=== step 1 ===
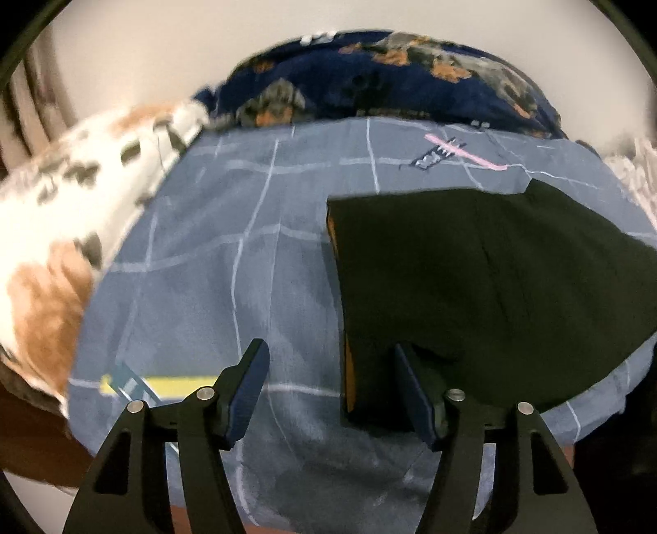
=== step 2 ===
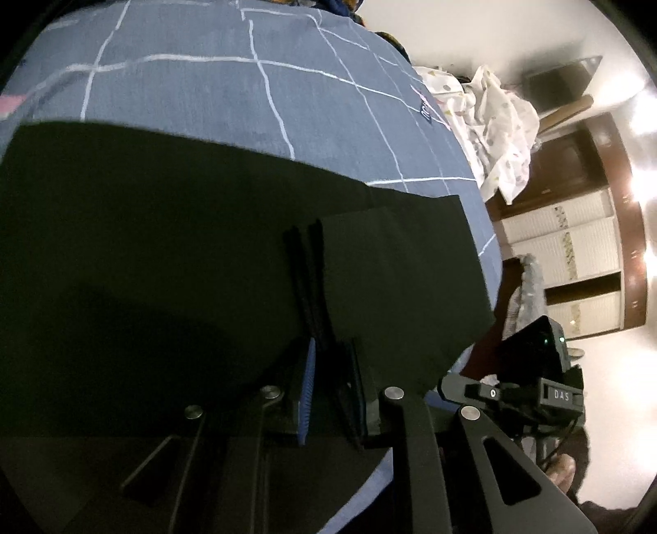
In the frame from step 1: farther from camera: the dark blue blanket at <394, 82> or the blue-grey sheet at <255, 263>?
the dark blue blanket
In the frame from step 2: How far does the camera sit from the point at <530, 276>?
152.7 centimetres
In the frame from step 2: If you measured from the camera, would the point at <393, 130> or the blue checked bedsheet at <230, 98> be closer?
the blue checked bedsheet at <230, 98>
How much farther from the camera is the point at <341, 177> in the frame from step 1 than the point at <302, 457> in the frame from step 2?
16.5 centimetres
